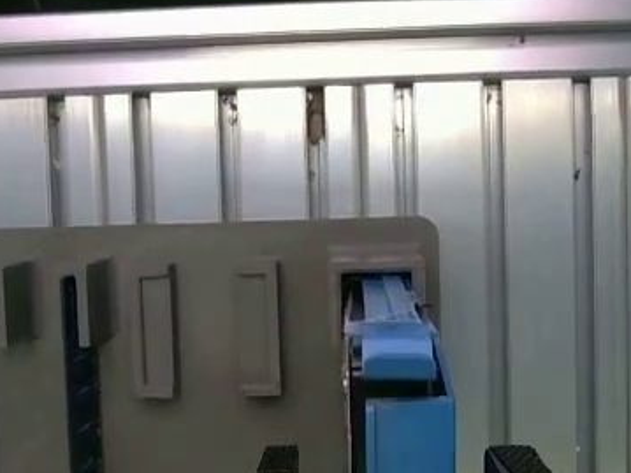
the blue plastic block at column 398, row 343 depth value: 158mm
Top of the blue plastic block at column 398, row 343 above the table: 165mm
